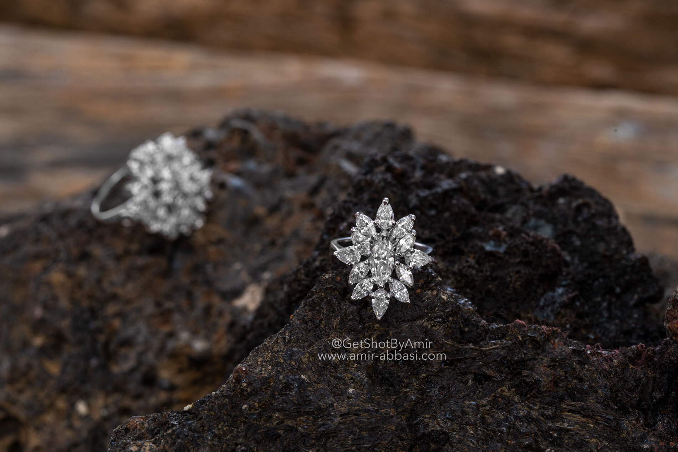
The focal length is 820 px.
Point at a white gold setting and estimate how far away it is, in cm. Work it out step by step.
Pixel: (382, 257)
Opposite edges: (379, 318), (384, 197)
Size in pixels = √((384 − 379)² + (318 − 197)²) = 121 px
Real size ≈ 2.1 cm
Distance from the camera = focal length × real size ÷ size in pixels = 820 × 2.1 ÷ 121 = 14.2 cm
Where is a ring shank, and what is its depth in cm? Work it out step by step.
Pixel: (340, 246)
Opposite edges: (329, 242), (432, 248)
Size in pixels = √((432 − 329)² + (248 − 242)²) = 103 px
Real size ≈ 1.8 cm
Distance from the camera = focal length × real size ÷ size in pixels = 820 × 1.8 ÷ 103 = 14.3 cm
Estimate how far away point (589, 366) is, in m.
0.132
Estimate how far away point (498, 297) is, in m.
0.151
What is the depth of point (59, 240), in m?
0.218
